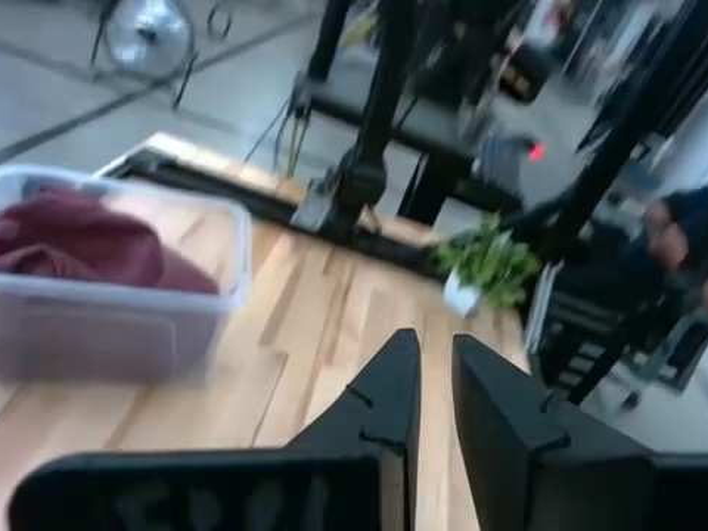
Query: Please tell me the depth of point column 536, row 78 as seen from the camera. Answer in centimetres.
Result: 44.8 centimetres.
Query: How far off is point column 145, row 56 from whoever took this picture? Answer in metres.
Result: 3.184 metres.
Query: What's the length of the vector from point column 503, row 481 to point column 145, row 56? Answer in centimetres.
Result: 366.1 centimetres.
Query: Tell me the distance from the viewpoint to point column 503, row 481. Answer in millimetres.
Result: 70 millimetres.
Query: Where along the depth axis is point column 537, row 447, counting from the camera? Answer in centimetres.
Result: 5.8 centimetres.
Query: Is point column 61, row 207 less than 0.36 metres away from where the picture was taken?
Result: No.
